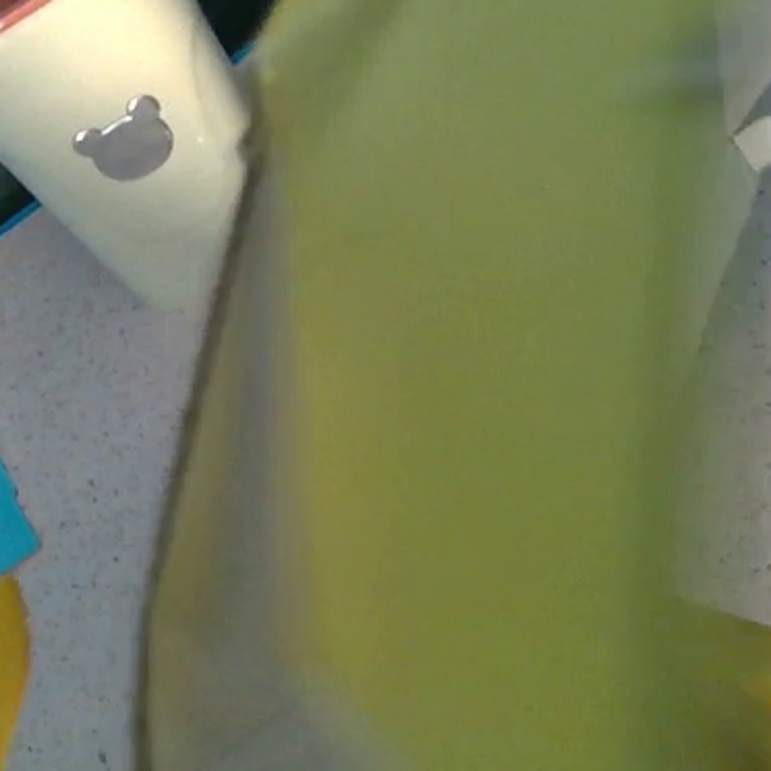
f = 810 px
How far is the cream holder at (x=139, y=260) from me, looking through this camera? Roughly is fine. 0.46 m.
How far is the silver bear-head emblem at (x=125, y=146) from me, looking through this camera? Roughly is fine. 0.40 m.
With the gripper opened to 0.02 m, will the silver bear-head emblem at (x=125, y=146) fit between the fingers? No.
